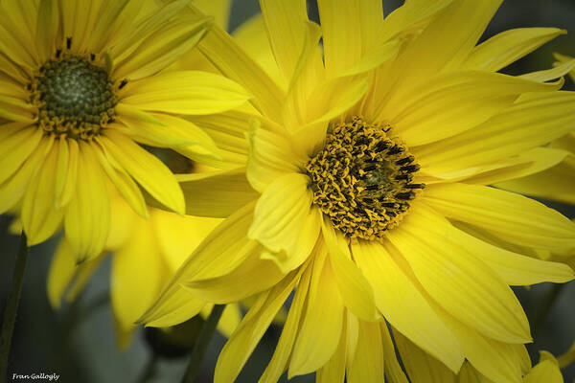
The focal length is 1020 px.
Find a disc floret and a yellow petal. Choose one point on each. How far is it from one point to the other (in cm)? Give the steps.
Disc floret: pixel (363, 178), depth ≈ 16.8 cm
Yellow petal: pixel (457, 103), depth ≈ 15.8 cm
Gap in the image plane ≈ 1.8 cm
Depth gap = 16.8 − 15.8 = 1.0 cm
Distance = √(gap in the image plane² + depth gap²) = √(1.8² + 1.0²) = 2.1 cm
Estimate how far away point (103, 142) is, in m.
0.148
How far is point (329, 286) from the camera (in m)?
0.153
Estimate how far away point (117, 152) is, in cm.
14.7
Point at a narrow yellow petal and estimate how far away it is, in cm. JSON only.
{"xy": [459, 279], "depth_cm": 15.4}
